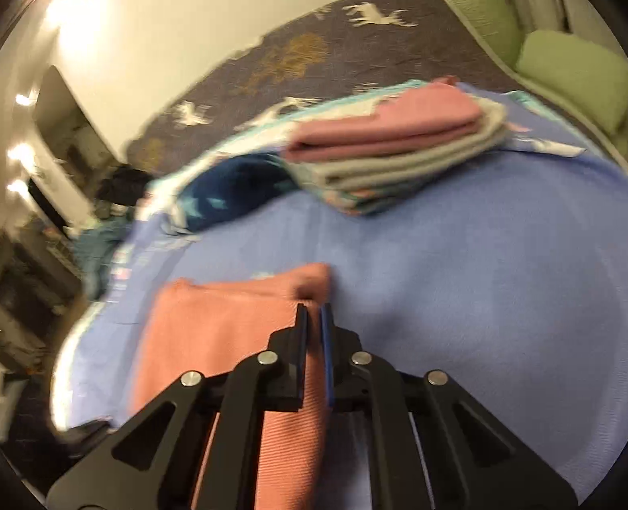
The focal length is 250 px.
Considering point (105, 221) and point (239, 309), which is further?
point (105, 221)

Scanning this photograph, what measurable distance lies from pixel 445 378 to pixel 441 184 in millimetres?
193

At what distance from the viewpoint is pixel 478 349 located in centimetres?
11.0

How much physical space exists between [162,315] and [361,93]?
0.777 metres

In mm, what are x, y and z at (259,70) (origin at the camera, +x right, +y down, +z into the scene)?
(-230, -777, 813)

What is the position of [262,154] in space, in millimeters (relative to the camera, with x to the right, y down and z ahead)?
(-80, -155, 354)

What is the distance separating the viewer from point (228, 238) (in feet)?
1.031

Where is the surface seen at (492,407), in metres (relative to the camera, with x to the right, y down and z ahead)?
(0.093, 0.081, 0.084)

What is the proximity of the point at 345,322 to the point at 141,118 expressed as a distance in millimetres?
1758

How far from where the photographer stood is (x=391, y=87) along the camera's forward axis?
1.970 feet

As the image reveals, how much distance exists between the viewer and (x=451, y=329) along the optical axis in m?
0.125

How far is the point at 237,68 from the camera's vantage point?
841 millimetres

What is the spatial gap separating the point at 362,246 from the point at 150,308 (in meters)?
0.293

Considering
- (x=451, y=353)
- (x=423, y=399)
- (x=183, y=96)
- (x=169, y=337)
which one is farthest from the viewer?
(x=183, y=96)

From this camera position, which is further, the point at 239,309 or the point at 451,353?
the point at 239,309

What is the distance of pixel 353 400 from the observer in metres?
0.068

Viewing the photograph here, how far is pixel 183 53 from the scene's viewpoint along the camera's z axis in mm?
847

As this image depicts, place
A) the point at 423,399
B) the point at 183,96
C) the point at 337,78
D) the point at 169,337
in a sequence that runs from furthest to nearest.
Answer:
the point at 183,96 → the point at 337,78 → the point at 169,337 → the point at 423,399

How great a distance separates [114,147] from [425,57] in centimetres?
207.5

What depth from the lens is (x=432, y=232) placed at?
0.175 metres

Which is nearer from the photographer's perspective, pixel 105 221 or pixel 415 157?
pixel 415 157

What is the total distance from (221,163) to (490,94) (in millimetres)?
559

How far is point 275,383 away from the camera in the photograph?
73mm
